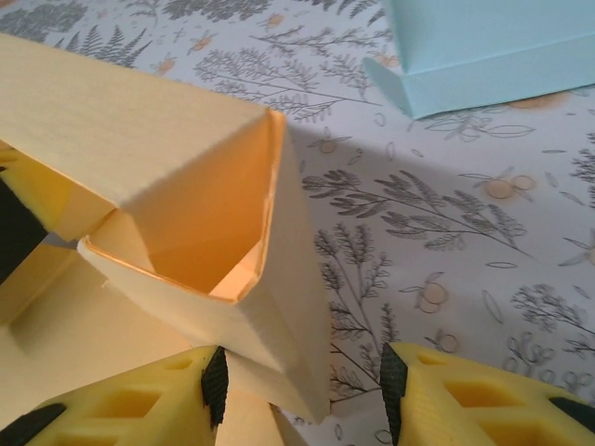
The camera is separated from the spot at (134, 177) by 6.6 cm.
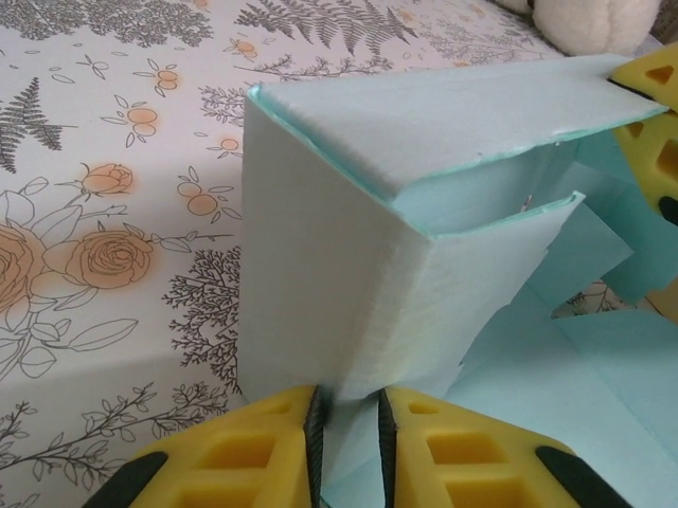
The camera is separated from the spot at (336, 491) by 12.6 cm.
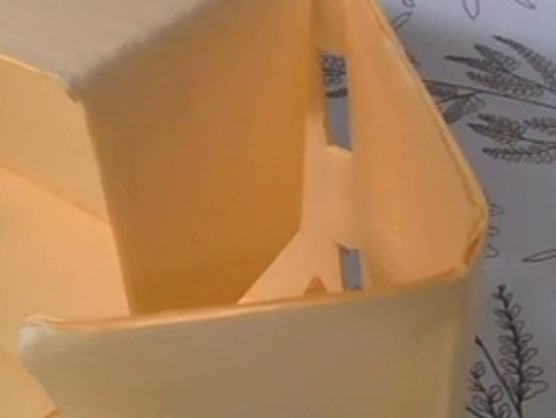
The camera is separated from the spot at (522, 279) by 17.5 cm.
